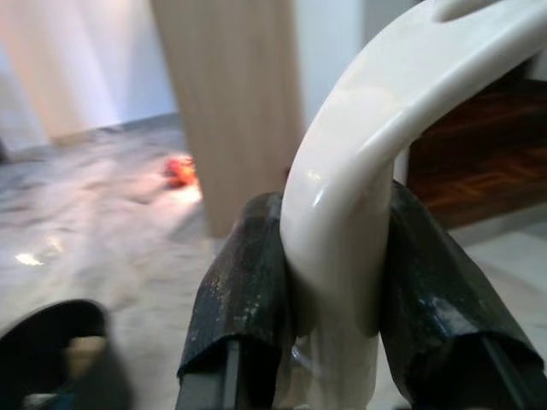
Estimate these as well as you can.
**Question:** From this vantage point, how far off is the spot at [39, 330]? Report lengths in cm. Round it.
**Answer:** That's 88 cm.

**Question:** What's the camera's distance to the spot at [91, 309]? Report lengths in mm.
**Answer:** The spot at [91, 309] sits about 869 mm away.

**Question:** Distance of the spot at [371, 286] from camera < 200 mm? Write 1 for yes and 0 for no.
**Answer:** 1

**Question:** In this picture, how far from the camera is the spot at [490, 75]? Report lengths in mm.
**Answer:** I'd say 75 mm.

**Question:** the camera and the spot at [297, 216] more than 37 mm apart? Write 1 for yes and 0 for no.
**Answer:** 1

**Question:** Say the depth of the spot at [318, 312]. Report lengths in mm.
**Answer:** Around 68 mm.

